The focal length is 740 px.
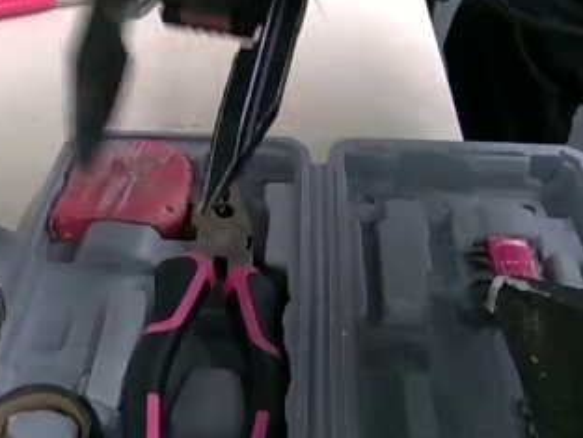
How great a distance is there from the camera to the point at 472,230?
1.043 ft

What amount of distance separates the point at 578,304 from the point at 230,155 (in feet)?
0.58

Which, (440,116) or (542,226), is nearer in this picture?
(542,226)

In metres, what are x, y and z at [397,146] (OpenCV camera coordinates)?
(0.048, -0.034, 0.352)

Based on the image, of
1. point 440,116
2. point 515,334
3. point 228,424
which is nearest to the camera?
point 515,334

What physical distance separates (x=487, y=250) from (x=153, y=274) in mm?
134

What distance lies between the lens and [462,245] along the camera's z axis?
311mm

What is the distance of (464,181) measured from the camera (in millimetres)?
348

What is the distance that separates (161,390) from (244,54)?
116mm

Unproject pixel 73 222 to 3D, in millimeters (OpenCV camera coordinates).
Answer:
(-94, 2, 307)

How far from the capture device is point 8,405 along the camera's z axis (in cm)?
24.0

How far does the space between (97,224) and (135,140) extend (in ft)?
0.19

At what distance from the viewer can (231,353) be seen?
0.881ft

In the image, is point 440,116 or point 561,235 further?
point 440,116

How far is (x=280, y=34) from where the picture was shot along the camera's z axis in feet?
0.77

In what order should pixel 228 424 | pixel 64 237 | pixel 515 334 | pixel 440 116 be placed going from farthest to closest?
pixel 440 116
pixel 64 237
pixel 228 424
pixel 515 334

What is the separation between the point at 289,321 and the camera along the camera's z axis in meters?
0.27

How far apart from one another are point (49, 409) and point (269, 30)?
14.7cm

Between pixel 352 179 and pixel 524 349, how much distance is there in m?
0.25

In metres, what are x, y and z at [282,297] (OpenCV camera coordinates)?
(-0.004, 0.030, 0.284)

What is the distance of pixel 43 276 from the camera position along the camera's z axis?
29.2cm

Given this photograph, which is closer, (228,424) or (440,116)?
(228,424)

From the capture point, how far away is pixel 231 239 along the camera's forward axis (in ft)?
0.99
